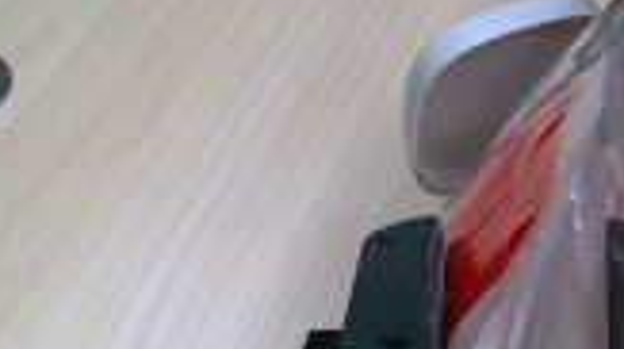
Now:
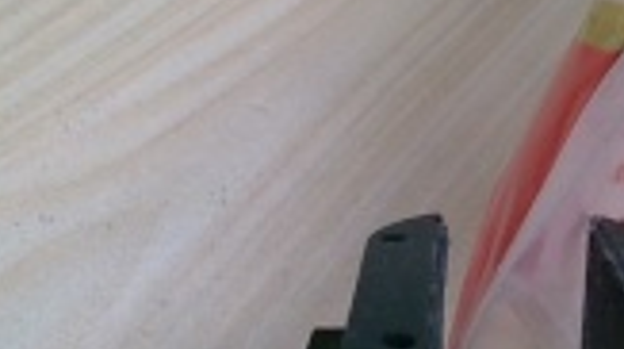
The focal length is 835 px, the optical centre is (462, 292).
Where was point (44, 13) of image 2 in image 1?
out of view
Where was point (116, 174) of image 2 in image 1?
out of view
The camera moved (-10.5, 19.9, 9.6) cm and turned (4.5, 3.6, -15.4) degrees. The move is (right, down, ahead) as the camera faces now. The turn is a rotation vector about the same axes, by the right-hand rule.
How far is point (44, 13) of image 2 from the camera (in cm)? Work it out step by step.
Same point in image 1: out of view, so can't triangulate
Depth ≈ 20.6 cm
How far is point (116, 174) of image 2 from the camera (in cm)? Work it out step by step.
Same point in image 1: out of view, so can't triangulate
Depth ≈ 19.0 cm
